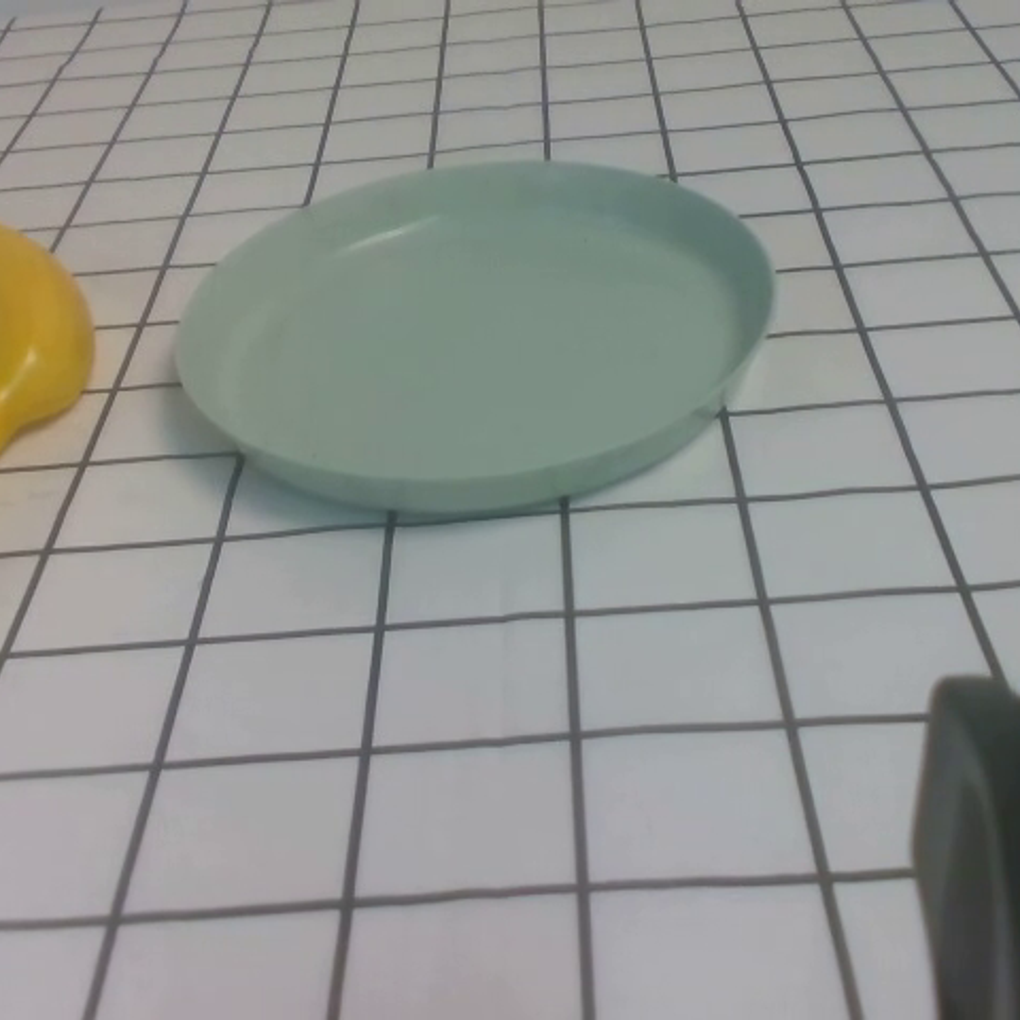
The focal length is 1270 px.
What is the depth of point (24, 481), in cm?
37.7
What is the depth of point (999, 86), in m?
0.56
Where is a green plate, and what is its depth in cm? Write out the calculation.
Location: (468, 338)
Edges: (180, 366), (768, 312)
Apparent span = sqrt((768 - 180)**2 + (366 - 312)**2) = 590 px
Real span ~ 18.2 cm
Depth = focal length * real span / apparent span = 1270 * 18.2 / 590 = 39.2 cm
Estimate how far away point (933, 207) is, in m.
0.48
